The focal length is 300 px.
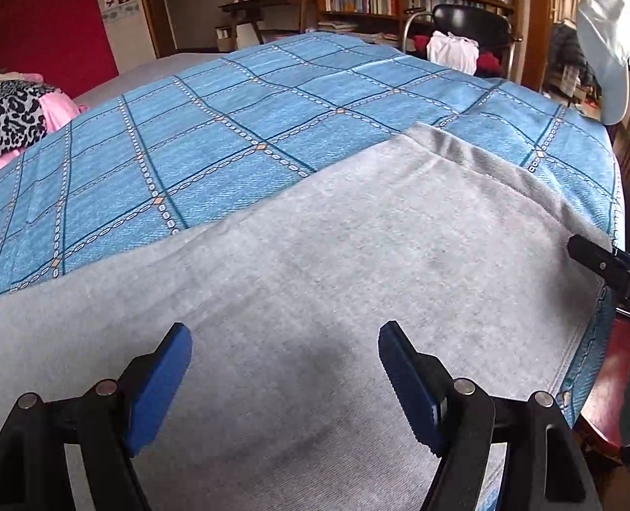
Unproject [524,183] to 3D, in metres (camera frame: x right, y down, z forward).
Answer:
(0.169, -0.055, 0.195)

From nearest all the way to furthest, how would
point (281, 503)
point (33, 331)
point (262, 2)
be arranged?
point (281, 503) → point (33, 331) → point (262, 2)

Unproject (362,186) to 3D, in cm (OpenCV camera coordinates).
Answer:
(3.7, -5.2, 22.2)

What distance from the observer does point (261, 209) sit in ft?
0.689

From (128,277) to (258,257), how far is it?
91 mm

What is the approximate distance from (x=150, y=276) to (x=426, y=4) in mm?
2210

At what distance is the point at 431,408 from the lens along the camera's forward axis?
6.9 centimetres

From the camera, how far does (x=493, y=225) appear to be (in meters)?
0.189

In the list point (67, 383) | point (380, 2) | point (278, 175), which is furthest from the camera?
point (380, 2)

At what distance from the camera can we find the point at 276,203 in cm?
21.4

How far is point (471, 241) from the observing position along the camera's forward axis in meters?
0.179

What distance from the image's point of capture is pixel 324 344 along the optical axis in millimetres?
141

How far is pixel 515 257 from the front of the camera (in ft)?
0.558

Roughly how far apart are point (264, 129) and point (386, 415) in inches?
13.22

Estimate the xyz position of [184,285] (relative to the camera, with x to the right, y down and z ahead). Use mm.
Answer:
(-78, 18, 169)

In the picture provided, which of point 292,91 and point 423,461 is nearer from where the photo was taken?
point 423,461

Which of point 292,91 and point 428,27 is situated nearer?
point 292,91

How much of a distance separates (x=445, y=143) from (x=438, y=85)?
0.898 feet

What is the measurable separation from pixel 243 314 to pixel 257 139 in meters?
0.246

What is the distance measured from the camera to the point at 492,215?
0.193 meters

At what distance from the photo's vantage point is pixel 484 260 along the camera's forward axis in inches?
6.68

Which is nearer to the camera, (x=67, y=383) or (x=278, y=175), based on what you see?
(x=67, y=383)

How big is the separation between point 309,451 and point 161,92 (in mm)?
626
